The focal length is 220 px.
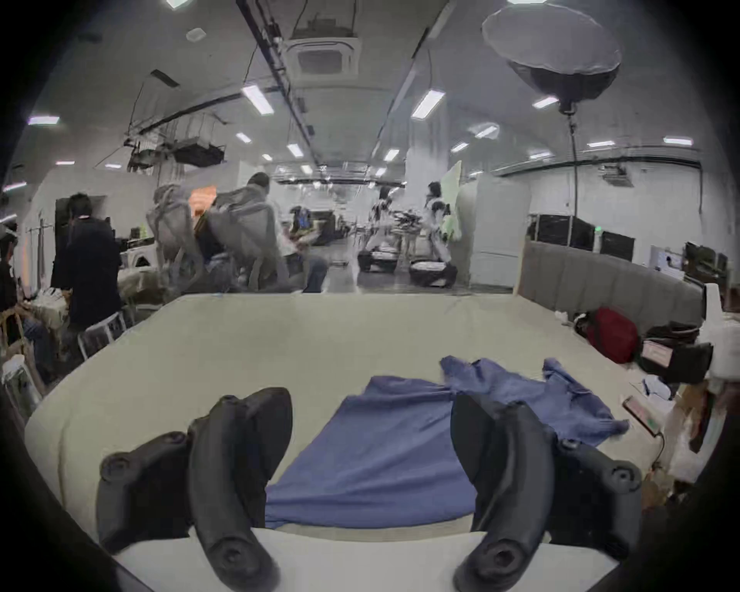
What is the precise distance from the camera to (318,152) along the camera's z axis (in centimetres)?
640.6

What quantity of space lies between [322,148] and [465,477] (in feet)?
27.360

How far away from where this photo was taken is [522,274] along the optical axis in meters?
1.138

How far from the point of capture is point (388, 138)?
19.120 feet

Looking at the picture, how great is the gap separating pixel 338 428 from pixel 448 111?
7505 millimetres

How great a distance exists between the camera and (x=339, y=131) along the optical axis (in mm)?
5906

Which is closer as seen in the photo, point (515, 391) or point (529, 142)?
point (515, 391)

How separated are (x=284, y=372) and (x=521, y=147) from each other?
9.188 meters

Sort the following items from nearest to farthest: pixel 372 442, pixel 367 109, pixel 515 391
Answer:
pixel 372 442
pixel 515 391
pixel 367 109

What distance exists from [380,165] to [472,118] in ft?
11.629

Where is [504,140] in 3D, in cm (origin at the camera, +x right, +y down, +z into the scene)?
(467.1, -545.7, 543.3)

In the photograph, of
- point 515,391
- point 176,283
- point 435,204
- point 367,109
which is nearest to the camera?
point 515,391

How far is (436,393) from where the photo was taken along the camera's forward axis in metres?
0.399

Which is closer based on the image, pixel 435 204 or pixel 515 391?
pixel 515 391

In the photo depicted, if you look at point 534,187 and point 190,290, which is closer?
point 190,290

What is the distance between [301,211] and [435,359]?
1.811 m

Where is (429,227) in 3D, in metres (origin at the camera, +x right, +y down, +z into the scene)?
(0.802, -0.951, 2.839)

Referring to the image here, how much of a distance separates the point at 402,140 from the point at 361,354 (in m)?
7.499

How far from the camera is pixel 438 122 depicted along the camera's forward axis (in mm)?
4695

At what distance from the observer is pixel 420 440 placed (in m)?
0.302

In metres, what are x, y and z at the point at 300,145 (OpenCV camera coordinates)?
(-2.252, -4.908, 5.780)

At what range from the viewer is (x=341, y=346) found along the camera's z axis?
0.599 meters

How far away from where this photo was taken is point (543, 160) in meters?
4.794
